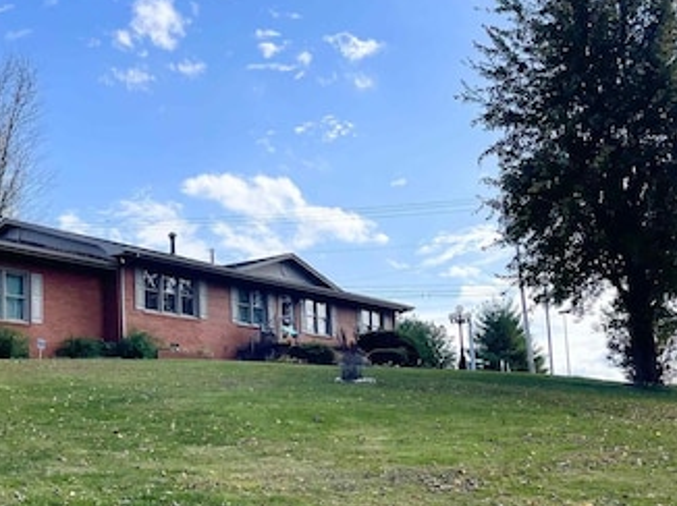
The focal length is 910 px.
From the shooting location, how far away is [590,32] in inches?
914

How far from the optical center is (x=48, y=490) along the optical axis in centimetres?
864

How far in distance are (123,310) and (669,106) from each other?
15852mm

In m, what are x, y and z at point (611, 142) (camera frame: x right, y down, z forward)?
(6.71, -2.71, 22.99)

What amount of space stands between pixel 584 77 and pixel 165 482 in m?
17.4

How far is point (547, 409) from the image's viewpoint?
16.4 m

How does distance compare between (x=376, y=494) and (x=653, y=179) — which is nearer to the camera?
(x=376, y=494)

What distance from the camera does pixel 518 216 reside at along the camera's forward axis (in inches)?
956

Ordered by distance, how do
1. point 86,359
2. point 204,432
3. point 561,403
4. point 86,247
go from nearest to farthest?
point 204,432 < point 561,403 < point 86,359 < point 86,247

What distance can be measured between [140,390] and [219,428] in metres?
3.97

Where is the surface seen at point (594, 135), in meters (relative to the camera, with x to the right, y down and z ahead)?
(6.35, -2.89, 23.17)

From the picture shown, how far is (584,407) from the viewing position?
57.3 feet

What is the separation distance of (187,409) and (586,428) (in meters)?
6.29

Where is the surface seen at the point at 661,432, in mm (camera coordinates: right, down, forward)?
(5162, 2896, 14717)

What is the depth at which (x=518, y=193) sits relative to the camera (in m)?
23.9

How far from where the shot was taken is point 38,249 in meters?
24.6

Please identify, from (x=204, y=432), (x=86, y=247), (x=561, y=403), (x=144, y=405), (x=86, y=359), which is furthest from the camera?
(x=86, y=247)

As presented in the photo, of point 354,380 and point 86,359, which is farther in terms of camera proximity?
point 86,359

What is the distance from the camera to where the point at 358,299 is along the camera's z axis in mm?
38716

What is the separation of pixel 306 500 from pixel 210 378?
10.1 m

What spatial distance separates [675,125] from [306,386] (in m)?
11.6

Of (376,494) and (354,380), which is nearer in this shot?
(376,494)

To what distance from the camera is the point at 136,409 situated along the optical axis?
14.0 metres
